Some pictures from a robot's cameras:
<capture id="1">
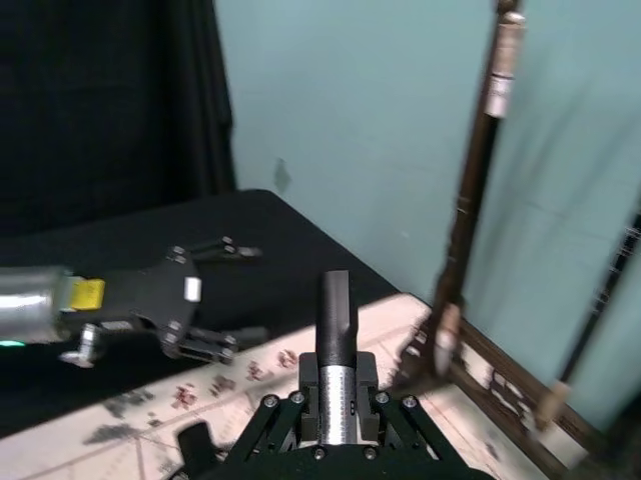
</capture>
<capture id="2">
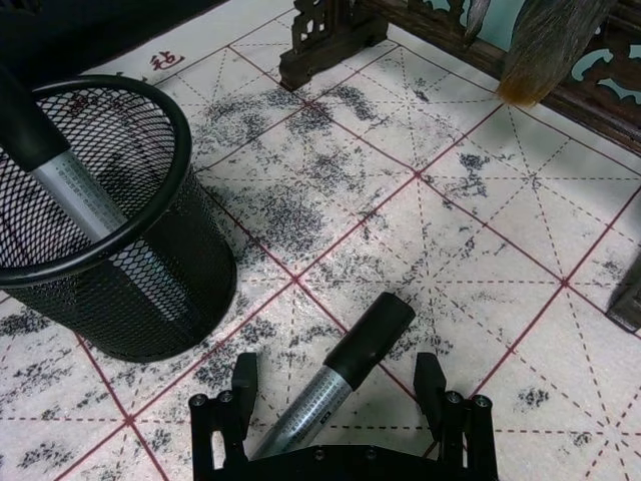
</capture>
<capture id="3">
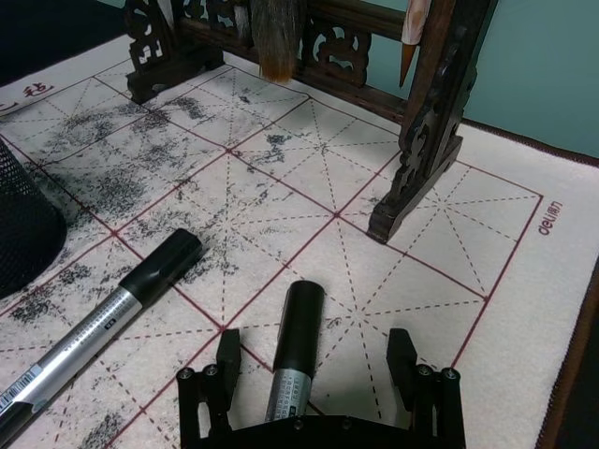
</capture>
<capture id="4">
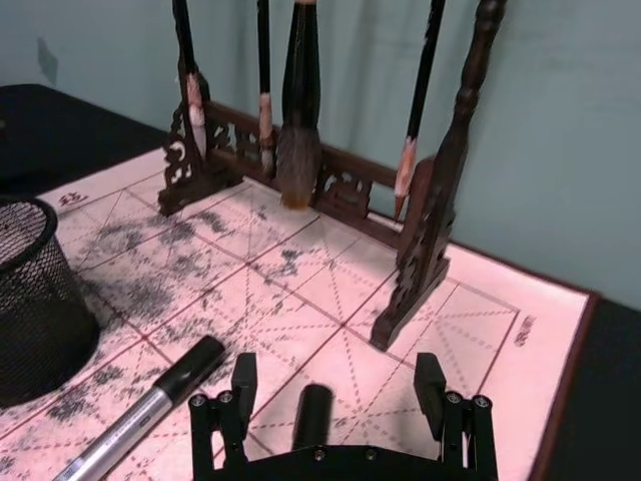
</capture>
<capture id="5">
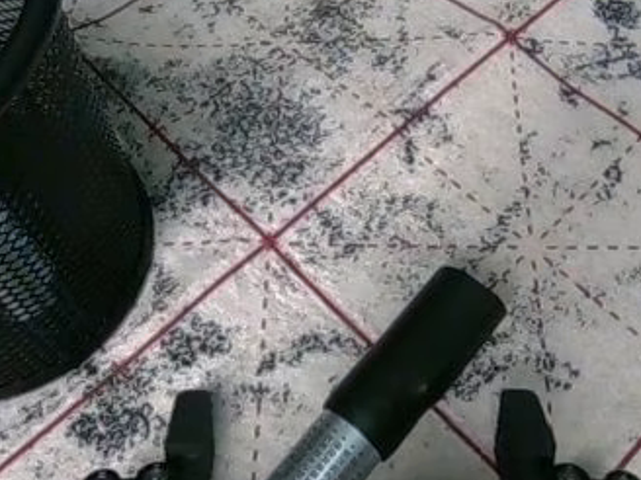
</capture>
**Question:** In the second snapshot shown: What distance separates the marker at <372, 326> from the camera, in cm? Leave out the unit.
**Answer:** 17.6

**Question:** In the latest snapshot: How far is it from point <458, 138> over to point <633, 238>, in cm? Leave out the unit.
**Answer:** 5.5

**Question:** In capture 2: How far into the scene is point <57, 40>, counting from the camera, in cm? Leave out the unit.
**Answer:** 31.6

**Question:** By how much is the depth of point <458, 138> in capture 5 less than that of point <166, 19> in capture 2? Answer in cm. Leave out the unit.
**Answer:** 11.3

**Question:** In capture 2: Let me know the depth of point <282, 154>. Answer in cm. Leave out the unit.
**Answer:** 25.5

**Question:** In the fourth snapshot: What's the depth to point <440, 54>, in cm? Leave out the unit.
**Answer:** 32.0

